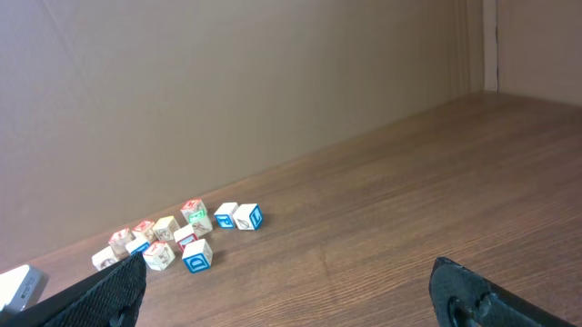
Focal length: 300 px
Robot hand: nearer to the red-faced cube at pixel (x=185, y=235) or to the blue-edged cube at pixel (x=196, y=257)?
blue-edged cube
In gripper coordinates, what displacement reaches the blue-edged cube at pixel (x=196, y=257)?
left by 12.6 cm, down by 21.3 cm and forward by 23.9 cm
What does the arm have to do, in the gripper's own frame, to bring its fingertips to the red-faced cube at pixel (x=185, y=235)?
left by 16.0 cm, down by 21.7 cm and forward by 29.0 cm
